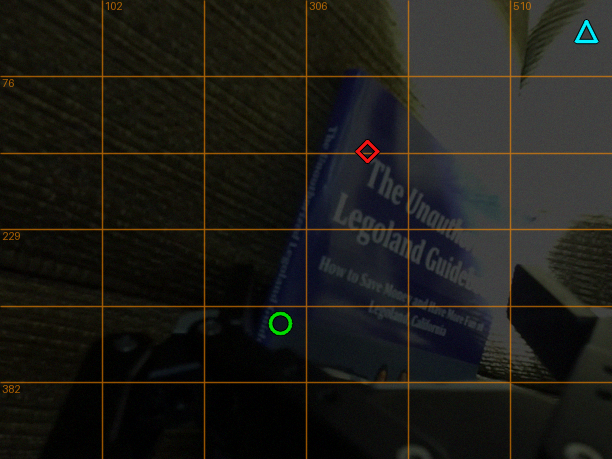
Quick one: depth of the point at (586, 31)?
0.235m.
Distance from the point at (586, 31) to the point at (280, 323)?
0.212m.
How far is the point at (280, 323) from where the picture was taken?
0.148m.
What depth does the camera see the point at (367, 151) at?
0.164m.
